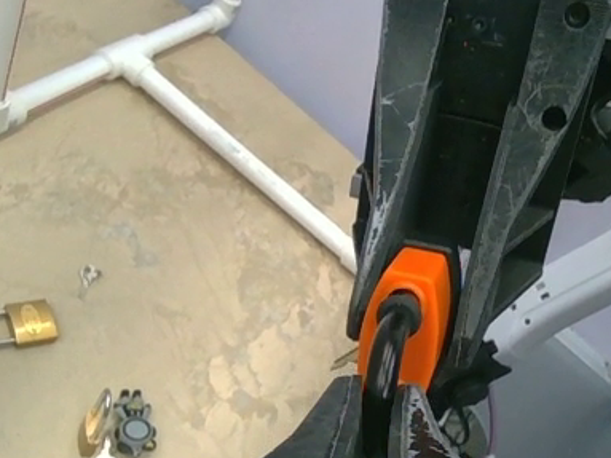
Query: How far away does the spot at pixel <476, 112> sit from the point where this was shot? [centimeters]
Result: ~23.6 cm
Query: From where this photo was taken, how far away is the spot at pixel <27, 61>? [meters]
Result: ~0.781 m
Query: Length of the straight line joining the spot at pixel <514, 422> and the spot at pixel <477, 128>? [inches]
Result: ~23.9 in
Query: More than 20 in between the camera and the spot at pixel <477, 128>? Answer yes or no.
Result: no
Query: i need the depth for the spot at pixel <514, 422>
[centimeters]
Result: ~75.4 cm
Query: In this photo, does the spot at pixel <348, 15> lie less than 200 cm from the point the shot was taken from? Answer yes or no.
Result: yes
